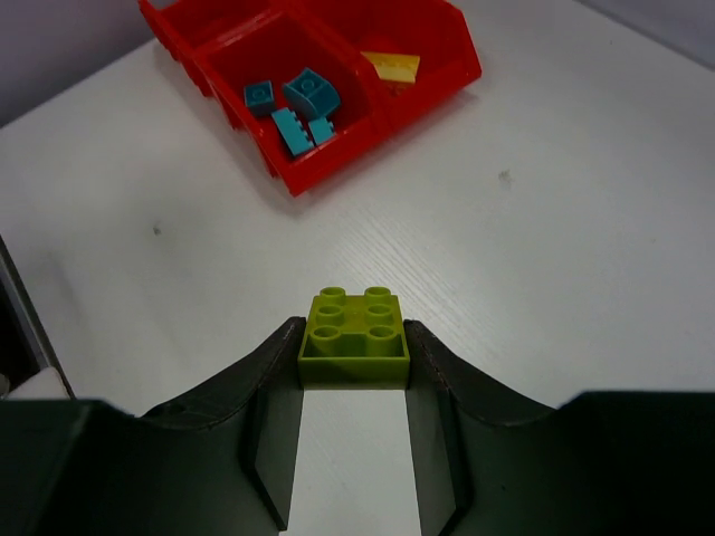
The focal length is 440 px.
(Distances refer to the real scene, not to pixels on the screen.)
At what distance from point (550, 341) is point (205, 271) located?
1.035 feet

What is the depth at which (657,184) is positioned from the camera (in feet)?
1.341

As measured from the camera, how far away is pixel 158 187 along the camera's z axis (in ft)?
1.570

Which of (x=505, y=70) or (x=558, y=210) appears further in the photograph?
(x=505, y=70)

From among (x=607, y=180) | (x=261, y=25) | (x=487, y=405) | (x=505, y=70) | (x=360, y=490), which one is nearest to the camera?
(x=487, y=405)

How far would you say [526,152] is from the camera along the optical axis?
0.441 metres

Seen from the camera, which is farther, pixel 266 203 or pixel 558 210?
pixel 266 203

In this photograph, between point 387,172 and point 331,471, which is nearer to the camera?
point 331,471

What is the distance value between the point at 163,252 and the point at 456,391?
41.5cm

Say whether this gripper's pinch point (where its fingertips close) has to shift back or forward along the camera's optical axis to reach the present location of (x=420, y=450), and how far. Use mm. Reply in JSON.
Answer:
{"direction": "back", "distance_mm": 41}

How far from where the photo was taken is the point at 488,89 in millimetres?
484

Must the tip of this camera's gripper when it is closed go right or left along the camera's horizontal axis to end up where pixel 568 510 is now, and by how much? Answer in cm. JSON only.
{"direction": "right", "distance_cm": 1.9}

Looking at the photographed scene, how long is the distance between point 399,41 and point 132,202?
356 mm

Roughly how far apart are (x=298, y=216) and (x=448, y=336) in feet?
0.612

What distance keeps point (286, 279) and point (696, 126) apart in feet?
1.413

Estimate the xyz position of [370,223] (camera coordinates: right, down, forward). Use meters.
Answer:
(0.016, -0.041, 0.426)

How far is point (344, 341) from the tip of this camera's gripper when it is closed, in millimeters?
22

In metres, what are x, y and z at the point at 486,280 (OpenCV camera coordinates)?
(0.117, 0.013, 0.386)

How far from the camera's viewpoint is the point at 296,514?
32.3cm

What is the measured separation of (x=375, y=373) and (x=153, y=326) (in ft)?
1.118

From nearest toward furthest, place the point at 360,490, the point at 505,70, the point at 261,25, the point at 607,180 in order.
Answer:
the point at 360,490
the point at 607,180
the point at 261,25
the point at 505,70

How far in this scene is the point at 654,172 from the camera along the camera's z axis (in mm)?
415

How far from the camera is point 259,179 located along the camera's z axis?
466 millimetres

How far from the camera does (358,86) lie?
41.7cm

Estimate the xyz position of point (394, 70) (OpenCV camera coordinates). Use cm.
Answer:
(4.4, -20.8, 46.6)

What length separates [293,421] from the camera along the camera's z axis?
0.395 feet

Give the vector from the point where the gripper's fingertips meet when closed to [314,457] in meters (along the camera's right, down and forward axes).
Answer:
(-0.030, 0.127, 0.190)
